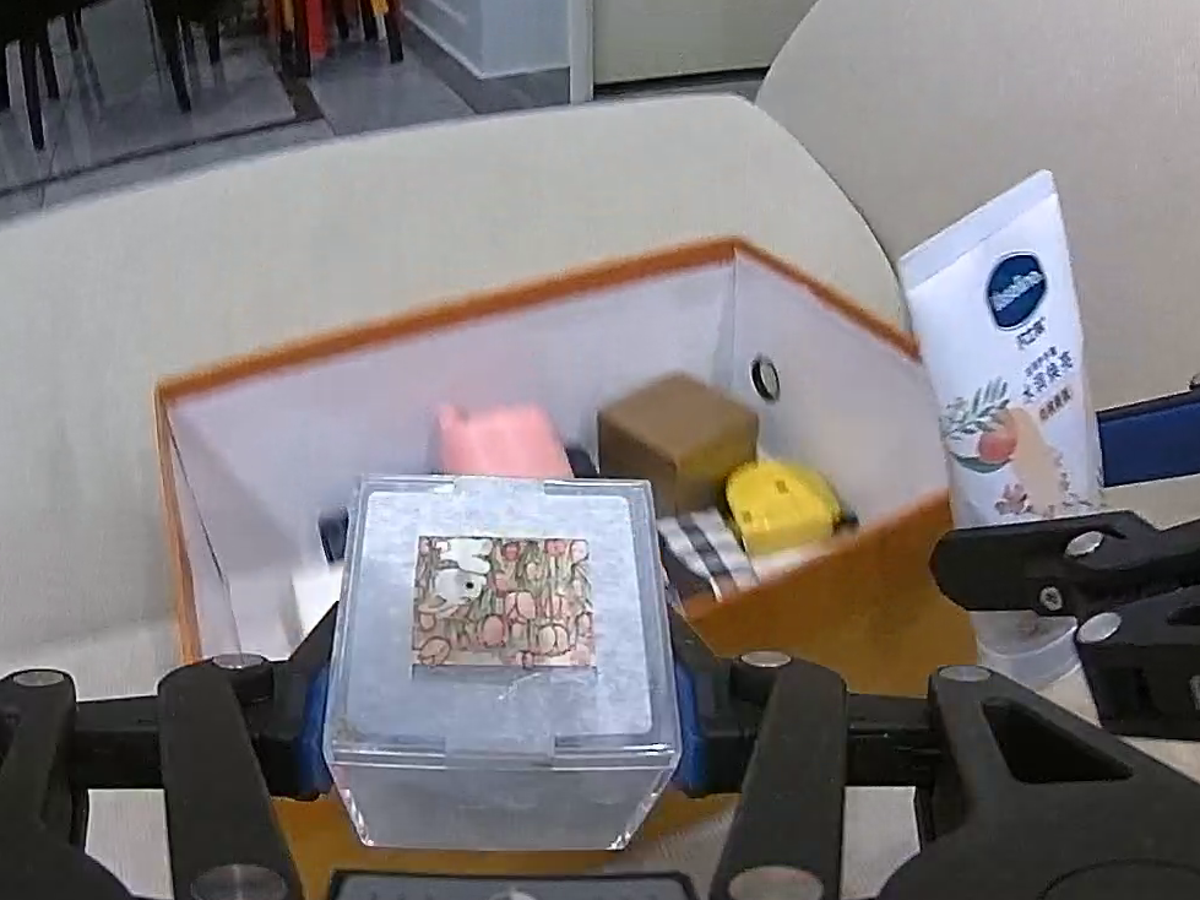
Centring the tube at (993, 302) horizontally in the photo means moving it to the left.
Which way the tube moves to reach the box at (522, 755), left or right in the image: left.
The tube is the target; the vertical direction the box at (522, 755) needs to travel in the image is up.
